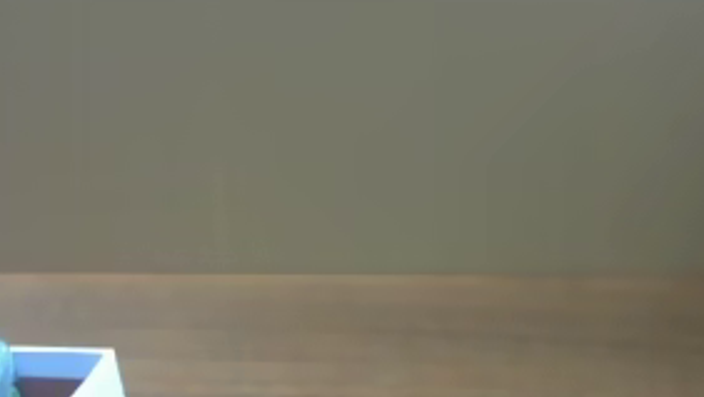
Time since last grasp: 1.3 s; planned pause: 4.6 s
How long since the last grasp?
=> It has been 1.3 s since the last grasp.
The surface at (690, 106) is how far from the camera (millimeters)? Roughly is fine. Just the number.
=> 561
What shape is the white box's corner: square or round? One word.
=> Square
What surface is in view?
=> It is a brown surface that looks like wood.
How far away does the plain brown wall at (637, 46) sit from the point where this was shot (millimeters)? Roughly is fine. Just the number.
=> 554
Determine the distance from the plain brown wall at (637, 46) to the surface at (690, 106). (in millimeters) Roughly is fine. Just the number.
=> 58
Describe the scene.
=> A white open box sits at the bottom-left corner on a brown wooden surface, with part of something light blue at its left. Behind the surface is a plain grey-brown backdrop. The rest of the surface looks empty.
